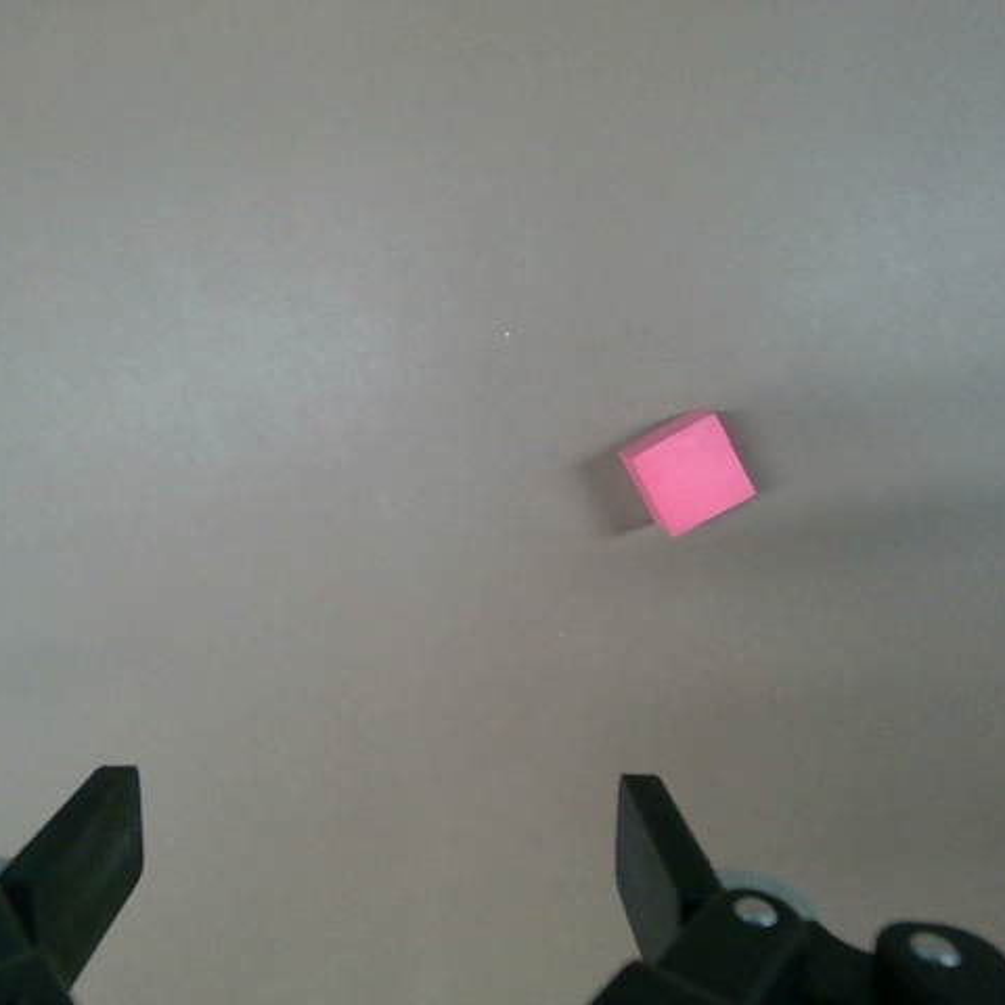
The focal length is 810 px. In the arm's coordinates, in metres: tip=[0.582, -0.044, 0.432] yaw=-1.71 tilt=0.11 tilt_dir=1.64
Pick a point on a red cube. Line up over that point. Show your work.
Red cube: pixel (687, 474)
Where the gripper would land: (481, 529)
Error right in the picture ≈ 0.134 m
Error up in the picture ≈ 0.043 m
Picture right, in the arm's axes = (cos(yaw), sin(yaw)) = (cos(-1.71), sin(-1.71)) = (-0.139, -0.990)
Picture up, in the arm's axes = (-sin(yaw), cos(yaw)) = (0.990, -0.139)
Move = error right · picture right + error up · picture up = 0.134 · (-0.139, -0.990) + 0.043 · (0.990, -0.139) = (0.024, -0.139) m
New position = tip + move = (0.582, -0.044) + (0.024, -0.139) = (0.606, -0.183) m
Distance to move = √(0.024² + (-0.139)²) = 0.141 m
Lined up already (within 0.02 m)? 0.141 ≥ 0.02, so no
